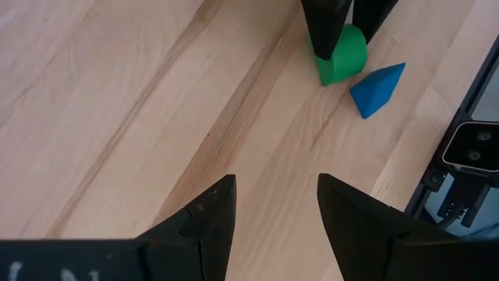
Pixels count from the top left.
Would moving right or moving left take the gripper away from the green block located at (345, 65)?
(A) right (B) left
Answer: B
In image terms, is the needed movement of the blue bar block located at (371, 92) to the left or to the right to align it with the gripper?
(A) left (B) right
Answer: A
